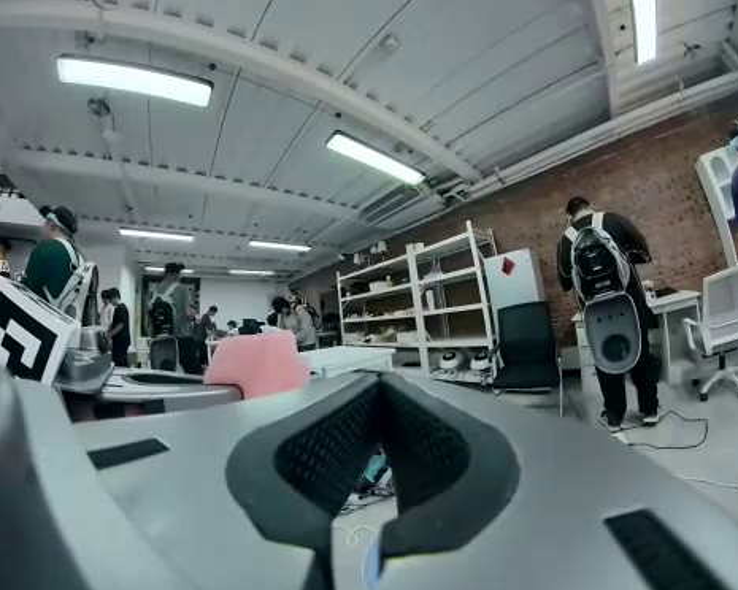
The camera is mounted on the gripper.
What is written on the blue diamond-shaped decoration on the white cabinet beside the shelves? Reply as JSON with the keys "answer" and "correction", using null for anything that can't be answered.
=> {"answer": null, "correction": "The diamond-shaped decoration is red, not blue, and no writing on it can be made out."}
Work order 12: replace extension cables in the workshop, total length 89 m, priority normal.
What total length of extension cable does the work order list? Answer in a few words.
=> 89 m
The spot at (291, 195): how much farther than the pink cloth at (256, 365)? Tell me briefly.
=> About 3.11m.
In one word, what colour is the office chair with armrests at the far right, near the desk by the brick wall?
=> White
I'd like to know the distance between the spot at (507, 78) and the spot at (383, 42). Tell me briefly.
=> Best guess: 1.16m.
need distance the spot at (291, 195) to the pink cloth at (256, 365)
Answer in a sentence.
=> That's roughly 3.61m.
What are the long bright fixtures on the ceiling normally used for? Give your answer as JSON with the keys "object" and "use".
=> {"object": "ceiling lights", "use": "lighting up the room"}
